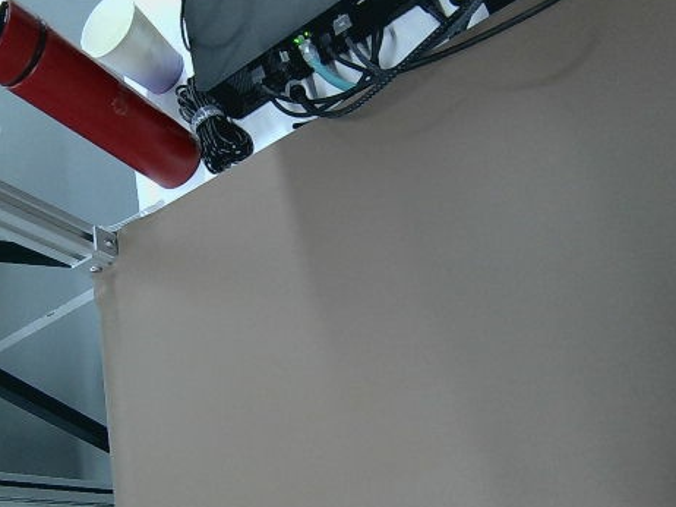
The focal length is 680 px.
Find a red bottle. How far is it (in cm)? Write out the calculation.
Position in the image: (84, 91)
Endpoints: (62, 123), (103, 68)
Span in the image = sqrt((103 - 62)^2 + (123 - 68)^2) = 69 px
Physical span ≈ 6.0 cm
Distance = focal length * physical span / span in the image = 680 * 6.0 / 69 = 59.1 cm
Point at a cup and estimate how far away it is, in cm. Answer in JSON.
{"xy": [133, 44], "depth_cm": 68.5}
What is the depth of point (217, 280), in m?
0.55
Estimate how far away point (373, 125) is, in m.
0.51
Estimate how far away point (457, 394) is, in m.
0.43
